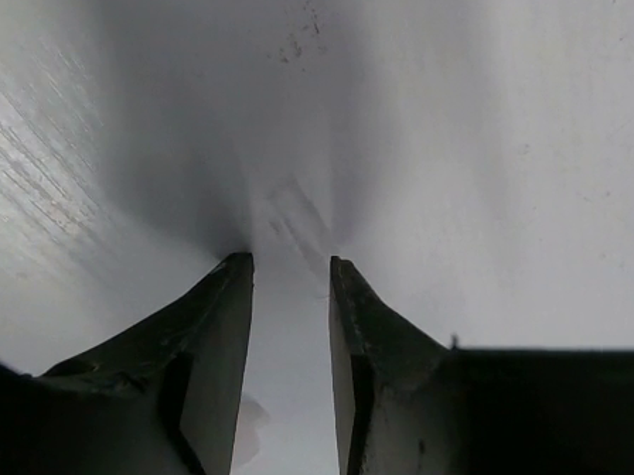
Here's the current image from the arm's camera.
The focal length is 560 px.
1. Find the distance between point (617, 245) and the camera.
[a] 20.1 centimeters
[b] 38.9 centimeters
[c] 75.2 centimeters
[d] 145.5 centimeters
a
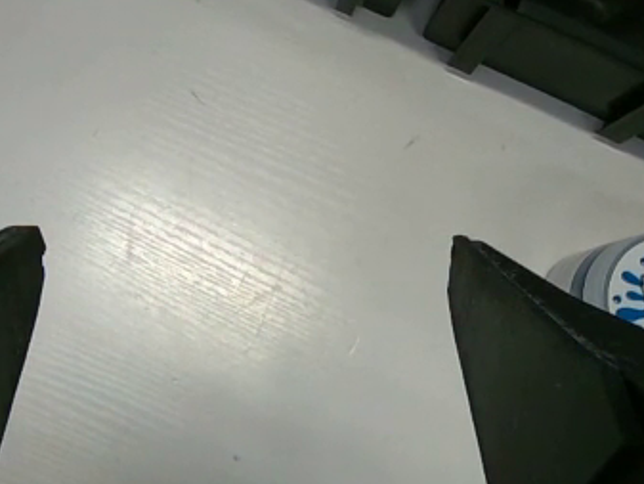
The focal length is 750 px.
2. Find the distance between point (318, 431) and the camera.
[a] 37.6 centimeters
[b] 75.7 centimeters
a
